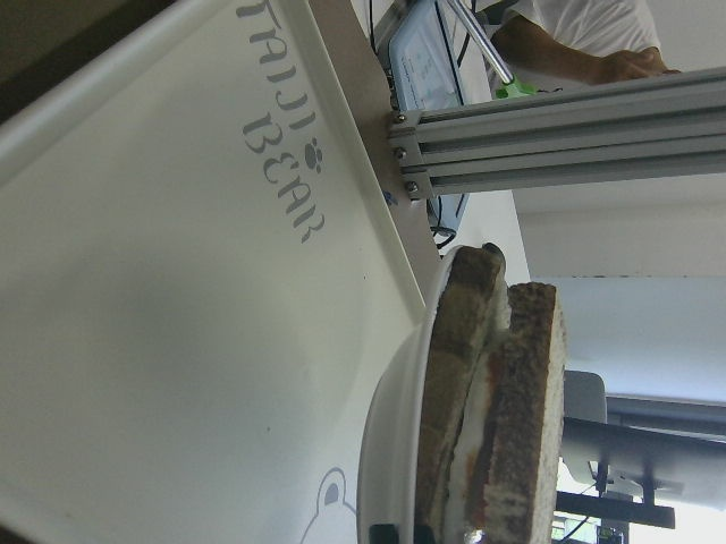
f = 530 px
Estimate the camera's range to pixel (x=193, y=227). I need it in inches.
9.2 inches.
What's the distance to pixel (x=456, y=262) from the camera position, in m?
0.203 meters.
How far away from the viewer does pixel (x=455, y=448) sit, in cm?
16.7 centimeters.
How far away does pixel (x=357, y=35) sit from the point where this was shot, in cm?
37.0 centimeters.
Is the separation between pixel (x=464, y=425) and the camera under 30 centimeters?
Yep.
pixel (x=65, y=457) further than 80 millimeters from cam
Yep.
